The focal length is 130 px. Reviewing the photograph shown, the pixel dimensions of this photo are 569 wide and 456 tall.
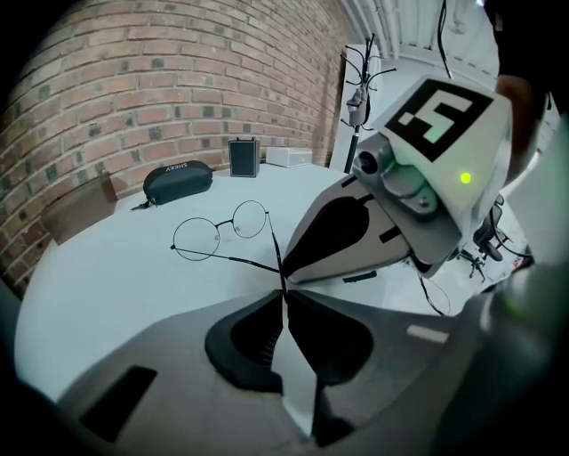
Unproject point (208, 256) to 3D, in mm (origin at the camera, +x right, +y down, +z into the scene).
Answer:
(-98, 40, 157)

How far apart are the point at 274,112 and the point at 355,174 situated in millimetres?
716

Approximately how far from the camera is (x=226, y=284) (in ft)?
0.431

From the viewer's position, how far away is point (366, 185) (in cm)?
10.0

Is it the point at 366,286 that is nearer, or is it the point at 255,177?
the point at 366,286

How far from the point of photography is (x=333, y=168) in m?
1.238

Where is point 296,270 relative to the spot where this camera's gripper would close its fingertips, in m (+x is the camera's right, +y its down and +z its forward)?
(0.003, -0.011, 0.010)

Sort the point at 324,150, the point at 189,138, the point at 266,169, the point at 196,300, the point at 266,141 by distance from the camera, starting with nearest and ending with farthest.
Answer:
the point at 196,300 → the point at 189,138 → the point at 266,169 → the point at 266,141 → the point at 324,150

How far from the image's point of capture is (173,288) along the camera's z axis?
0.114m

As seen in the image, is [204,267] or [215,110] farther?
[215,110]

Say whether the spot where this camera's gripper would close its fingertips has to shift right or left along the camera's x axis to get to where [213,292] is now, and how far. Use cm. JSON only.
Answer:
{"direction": "left", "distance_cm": 8.2}

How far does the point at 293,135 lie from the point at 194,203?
776 mm

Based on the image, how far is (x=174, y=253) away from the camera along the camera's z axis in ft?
0.494

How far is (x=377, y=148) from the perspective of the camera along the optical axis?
75 mm

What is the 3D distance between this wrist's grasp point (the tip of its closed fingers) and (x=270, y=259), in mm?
64

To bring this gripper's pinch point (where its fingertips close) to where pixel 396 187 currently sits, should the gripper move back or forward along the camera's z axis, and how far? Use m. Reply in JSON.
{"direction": "back", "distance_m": 0.039}

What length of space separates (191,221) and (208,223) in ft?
0.114

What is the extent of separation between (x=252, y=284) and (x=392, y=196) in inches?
5.86

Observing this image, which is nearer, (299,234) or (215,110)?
(299,234)

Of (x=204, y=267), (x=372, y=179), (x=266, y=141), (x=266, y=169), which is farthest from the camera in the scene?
(x=266, y=141)

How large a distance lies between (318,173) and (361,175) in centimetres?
52.9

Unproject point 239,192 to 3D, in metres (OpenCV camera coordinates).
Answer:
(-0.114, -0.080, 0.323)

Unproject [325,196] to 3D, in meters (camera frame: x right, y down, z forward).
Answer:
(0.042, -0.029, 0.133)

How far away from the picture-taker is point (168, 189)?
9.17 inches

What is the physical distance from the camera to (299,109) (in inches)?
27.30

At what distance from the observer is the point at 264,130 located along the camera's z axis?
0.593 meters
